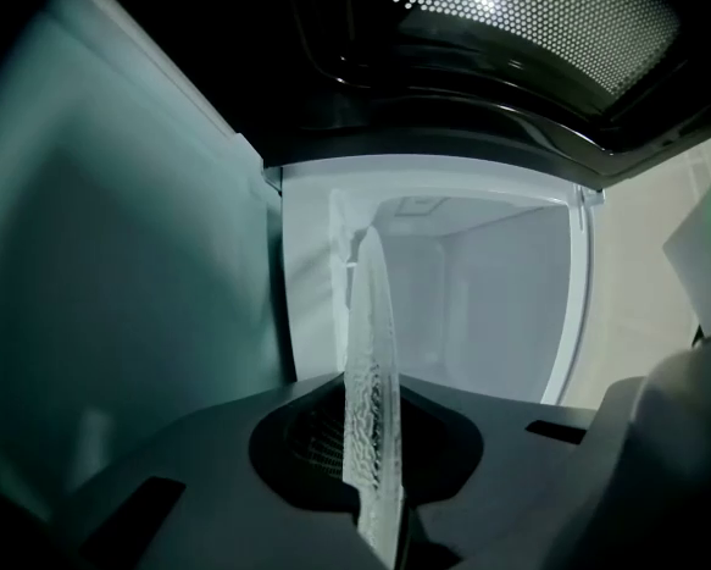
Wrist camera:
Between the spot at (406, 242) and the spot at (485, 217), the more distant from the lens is the spot at (406, 242).
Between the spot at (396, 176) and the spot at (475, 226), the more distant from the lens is the spot at (475, 226).
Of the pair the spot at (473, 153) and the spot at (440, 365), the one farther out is the spot at (440, 365).
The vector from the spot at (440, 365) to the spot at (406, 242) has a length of 273 mm.
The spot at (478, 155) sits 75 mm from the camera.
